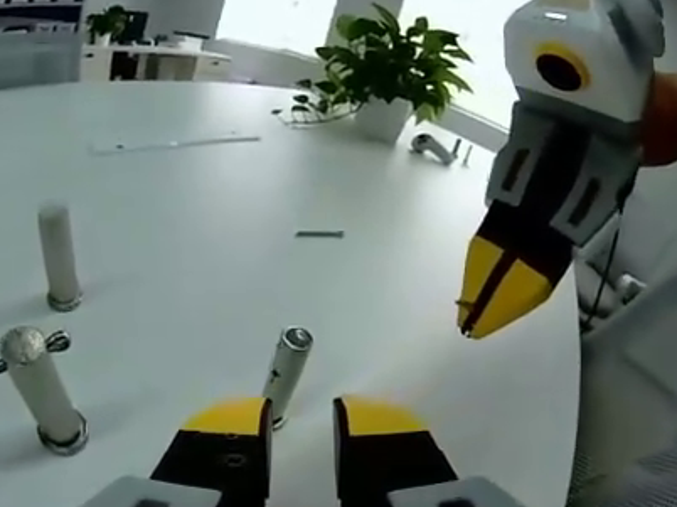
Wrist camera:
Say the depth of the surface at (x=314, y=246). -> 33 centimeters
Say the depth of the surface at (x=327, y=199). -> 44 centimeters
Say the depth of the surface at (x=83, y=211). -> 25 centimeters
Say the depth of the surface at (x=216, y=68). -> 285 centimeters
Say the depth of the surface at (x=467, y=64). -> 217 centimeters
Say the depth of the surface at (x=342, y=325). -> 25 centimeters
